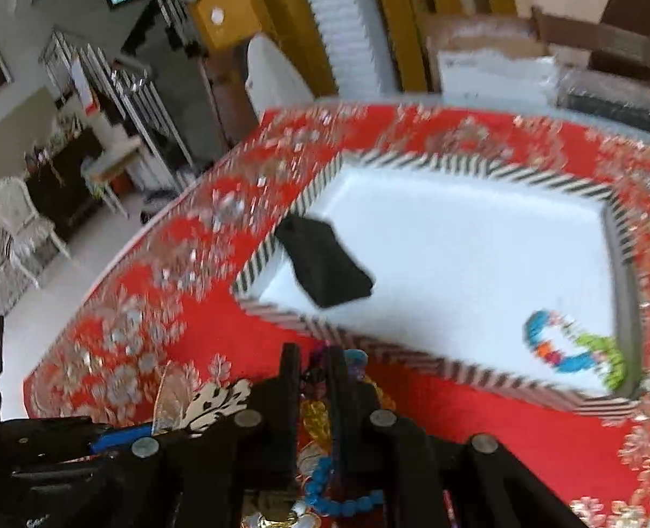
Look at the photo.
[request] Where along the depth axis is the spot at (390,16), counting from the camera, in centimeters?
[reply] 84cm
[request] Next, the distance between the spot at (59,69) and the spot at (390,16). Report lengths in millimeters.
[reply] 3704mm
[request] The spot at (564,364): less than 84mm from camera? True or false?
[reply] false
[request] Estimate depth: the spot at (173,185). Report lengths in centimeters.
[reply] 228cm
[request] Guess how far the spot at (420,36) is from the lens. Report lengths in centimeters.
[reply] 86cm
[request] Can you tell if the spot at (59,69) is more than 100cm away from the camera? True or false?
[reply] true
